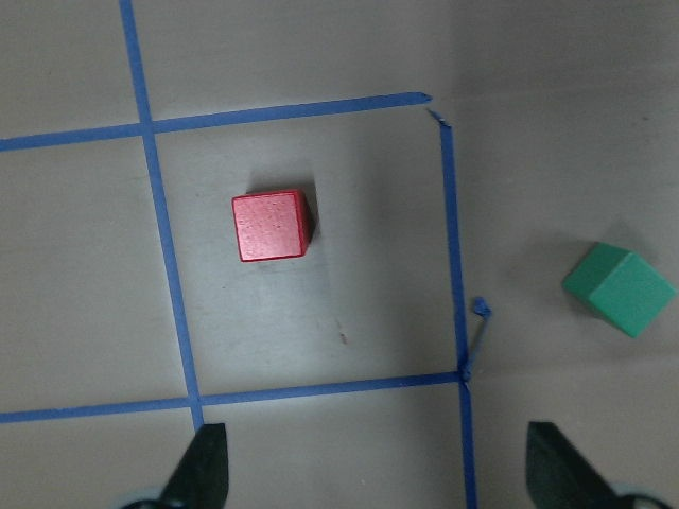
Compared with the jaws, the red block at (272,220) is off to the left.
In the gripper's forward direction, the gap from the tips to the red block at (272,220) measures 0.208 meters.
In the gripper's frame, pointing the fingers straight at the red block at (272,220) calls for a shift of 0.065 meters to the left and 0.061 meters up.
